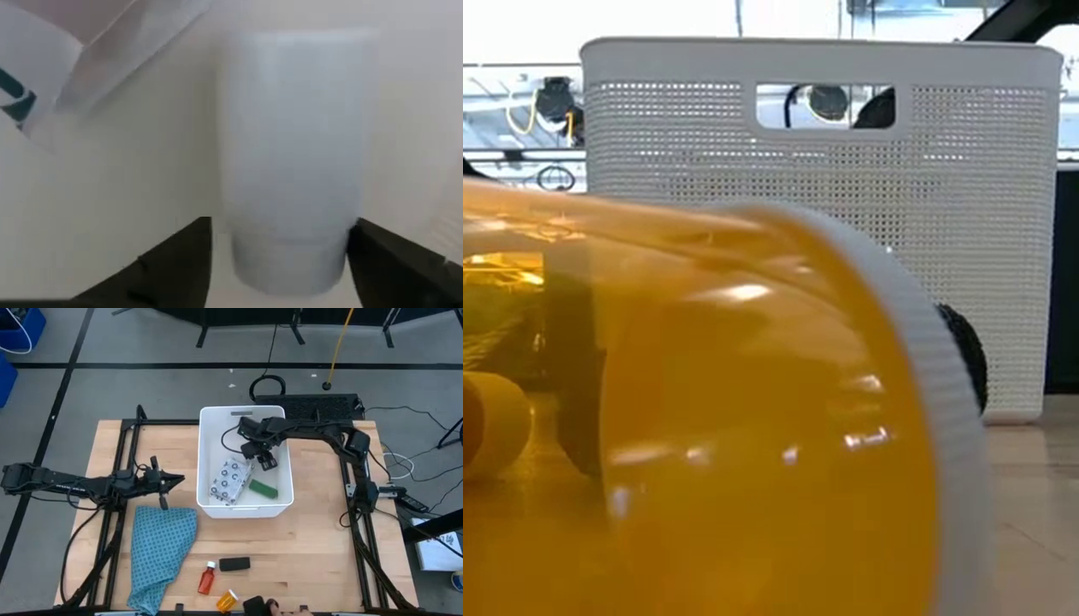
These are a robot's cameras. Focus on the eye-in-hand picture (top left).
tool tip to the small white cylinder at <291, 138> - 38 millimeters.
